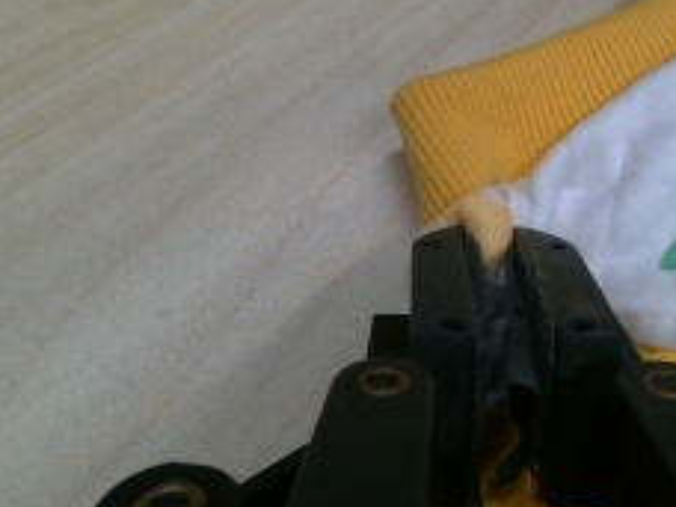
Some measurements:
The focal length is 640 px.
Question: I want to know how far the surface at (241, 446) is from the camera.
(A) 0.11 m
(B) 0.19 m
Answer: (A)

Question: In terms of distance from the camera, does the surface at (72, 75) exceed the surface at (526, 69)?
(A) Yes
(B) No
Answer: (A)

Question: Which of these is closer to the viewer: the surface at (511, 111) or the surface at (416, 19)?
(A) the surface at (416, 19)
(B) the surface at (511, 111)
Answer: (B)

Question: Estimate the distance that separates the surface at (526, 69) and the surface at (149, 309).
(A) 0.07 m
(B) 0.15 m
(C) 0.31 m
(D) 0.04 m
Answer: (A)

